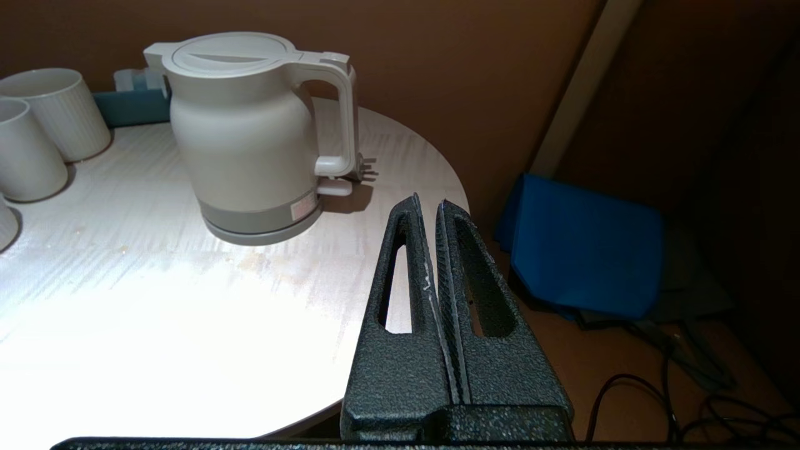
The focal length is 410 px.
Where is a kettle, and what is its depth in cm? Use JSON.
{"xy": [250, 131], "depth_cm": 34.6}
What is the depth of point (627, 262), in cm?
63.3
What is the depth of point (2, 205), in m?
0.427
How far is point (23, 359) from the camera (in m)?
0.315
